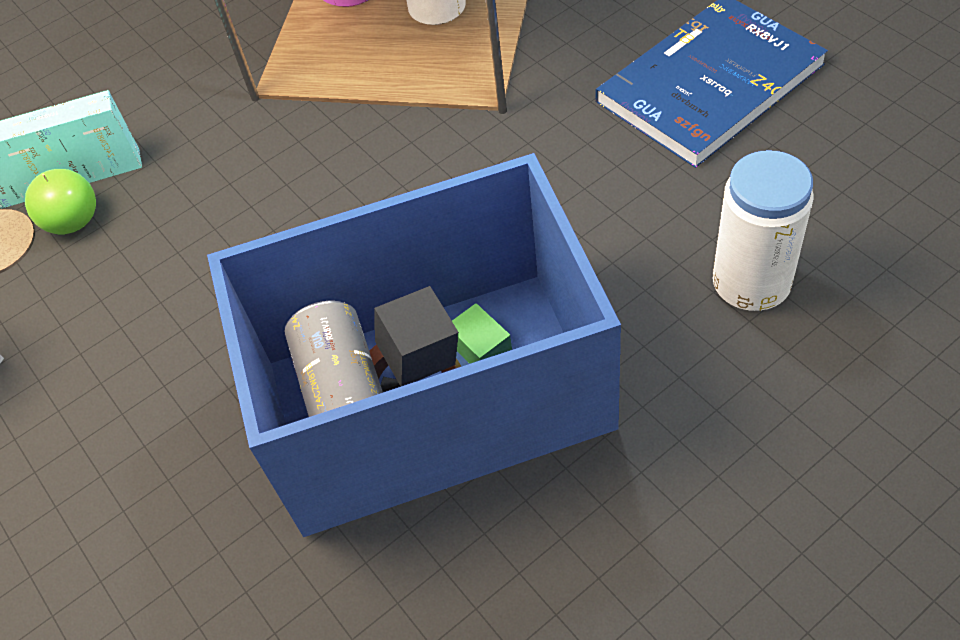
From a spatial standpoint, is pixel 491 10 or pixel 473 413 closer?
pixel 473 413

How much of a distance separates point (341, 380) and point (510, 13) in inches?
24.59

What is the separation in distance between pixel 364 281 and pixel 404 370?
0.453 ft

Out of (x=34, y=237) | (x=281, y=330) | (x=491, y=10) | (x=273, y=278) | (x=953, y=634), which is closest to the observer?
(x=953, y=634)

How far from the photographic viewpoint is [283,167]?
1.178 m

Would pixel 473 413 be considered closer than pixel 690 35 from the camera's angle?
Yes

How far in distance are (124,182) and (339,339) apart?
45.9 centimetres

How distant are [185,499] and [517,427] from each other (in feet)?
1.045

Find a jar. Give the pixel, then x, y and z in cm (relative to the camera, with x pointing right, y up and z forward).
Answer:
(762, 229), at (24.6, 7.9, 89.8)

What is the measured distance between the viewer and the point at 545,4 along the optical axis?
4.250ft

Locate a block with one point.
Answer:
[480,335]

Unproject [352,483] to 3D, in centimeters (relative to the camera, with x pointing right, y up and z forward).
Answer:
(-10.7, -13.8, 86.6)

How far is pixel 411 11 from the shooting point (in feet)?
4.196

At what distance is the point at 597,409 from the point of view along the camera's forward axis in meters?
0.901

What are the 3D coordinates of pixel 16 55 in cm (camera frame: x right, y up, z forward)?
(-60.4, 34.5, 134.2)

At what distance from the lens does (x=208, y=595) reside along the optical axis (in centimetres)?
89.1

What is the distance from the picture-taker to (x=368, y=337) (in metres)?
1.027

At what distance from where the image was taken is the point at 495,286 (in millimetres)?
1039

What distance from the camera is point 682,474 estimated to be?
912mm
